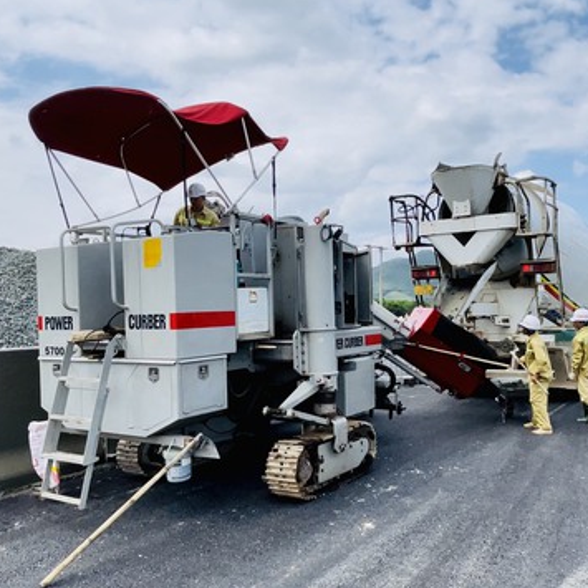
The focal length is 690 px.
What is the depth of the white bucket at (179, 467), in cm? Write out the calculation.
Edges: (173, 449), (173, 483)
Real size ≈ 26.0 cm
Size in pixels = 483 - 449 = 34 px
Distance = focal length × real size / size in pixels = 690 × 26.0 / 34 = 527.6 cm
